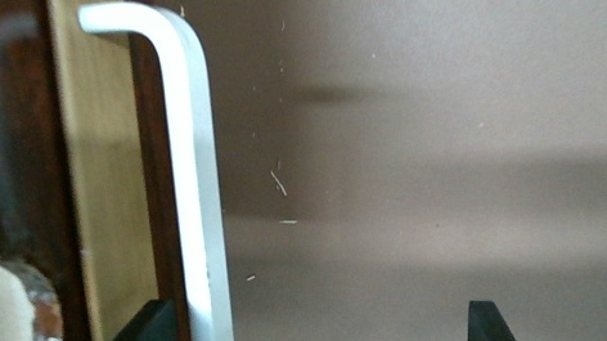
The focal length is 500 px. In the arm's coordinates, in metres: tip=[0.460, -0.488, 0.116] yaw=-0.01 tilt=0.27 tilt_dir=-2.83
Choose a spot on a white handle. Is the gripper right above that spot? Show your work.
White handle: at (176, 44)
Going straight down, the gripper lands at: (391, 196)
Gap right in the image ~ -0.030 m
Gap up in the image ~ 0.089 m
Image right, in the arm's axes = (cos(yaw), sin(yaw)) = (cos(-0.01), sin(-0.01)) = (1.000, -0.010)
Image up, in the arm's axes = (-sin(yaw), cos(yaw)) = (0.010, 1.000)
Move = gap right * image right + gap up * image up = -0.030 * (1.000, -0.010) + 0.089 * (0.010, 1.000) = (-0.029, 0.089) m
New position = tip + move = (0.460, -0.488) + (-0.029, 0.089) = (0.431, -0.399) m
Distance to move = sqrt((-0.029)**2 + 0.089**2) = 0.094 m
Lined up (within 0.02 m)? 0.094 >= 0.02, so no
